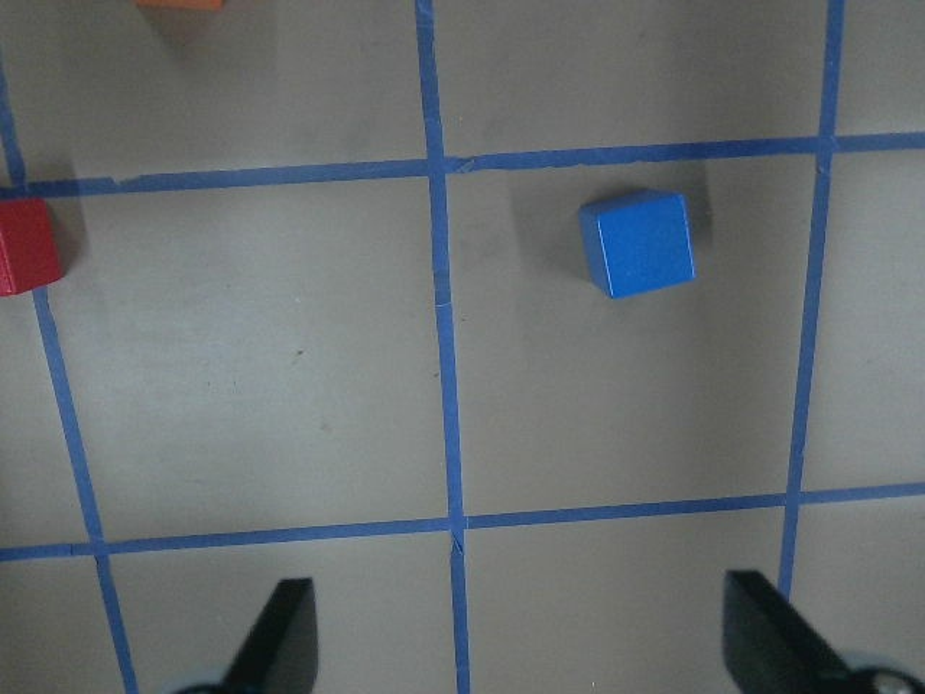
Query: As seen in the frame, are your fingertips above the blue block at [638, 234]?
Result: No.
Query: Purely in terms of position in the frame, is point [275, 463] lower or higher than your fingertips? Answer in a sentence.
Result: In the frame, point [275, 463] appears higher than the fingertips.
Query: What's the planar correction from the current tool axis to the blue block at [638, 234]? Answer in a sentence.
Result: The alignment correction needed for the blue block at [638, 234] in the end effector's frame is 8.2 centimetres right and 9.5 centimetres up.
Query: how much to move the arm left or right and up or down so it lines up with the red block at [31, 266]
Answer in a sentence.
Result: The end effector points straight at the red block at [31, 266] after shifting 25.7 centimetres left and 7.8 centimetres up.
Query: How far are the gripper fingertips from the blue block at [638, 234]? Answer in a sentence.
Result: Distance from the claw tips to the blue block at [638, 234] is estimated at 25.3 centimetres.
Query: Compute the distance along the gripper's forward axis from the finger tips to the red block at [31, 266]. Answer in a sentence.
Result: The approach-axis offset between the TCP and the red block at [31, 266] is 22.6 centimetres.
